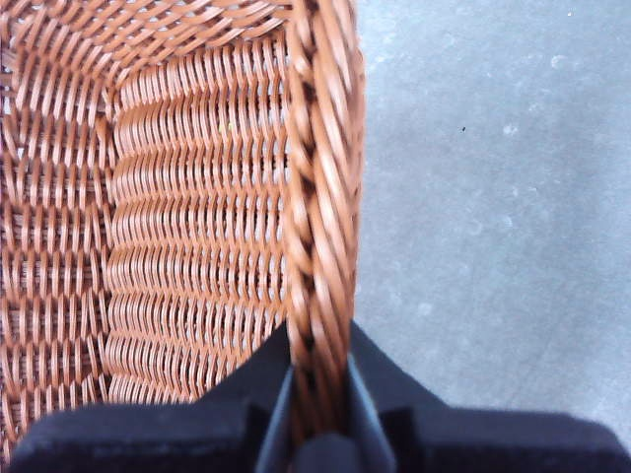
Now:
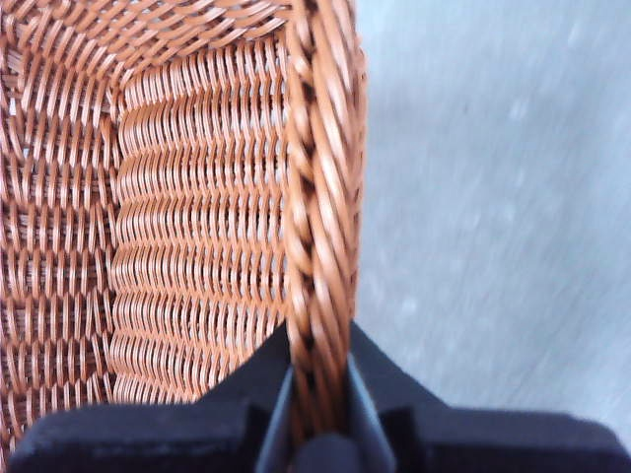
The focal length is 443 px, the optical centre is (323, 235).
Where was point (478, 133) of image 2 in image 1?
[476, 150]
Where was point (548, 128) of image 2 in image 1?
[538, 143]
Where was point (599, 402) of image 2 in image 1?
[600, 385]
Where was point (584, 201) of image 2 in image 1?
[574, 207]
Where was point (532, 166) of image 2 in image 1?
[526, 177]
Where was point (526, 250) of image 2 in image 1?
[526, 253]
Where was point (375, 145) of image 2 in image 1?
[383, 164]
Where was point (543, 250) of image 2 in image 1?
[541, 252]
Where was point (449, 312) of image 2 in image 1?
[460, 312]
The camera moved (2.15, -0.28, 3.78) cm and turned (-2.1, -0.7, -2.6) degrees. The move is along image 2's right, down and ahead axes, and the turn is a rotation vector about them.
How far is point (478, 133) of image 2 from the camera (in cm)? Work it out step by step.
In image 1: (476, 150)
Lens distortion: small
Corrected for the turn = (476, 150) rotated by (2.1, 0.7, 2.6) degrees = (487, 140)
Shift in x = 487 - 478 = 9 px, too small to triangulate
Depth by eye ≈ 36.9 cm
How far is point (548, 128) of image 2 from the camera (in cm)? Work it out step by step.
In image 1: (538, 143)
Lens distortion: small
Corrected for the turn = (538, 143) rotated by (2.1, 0.7, 2.6) degrees = (551, 135)
Shift in y = 135 - 128 = 7 px, too small to triangulate
Depth by eye ≈ 35.0 cm
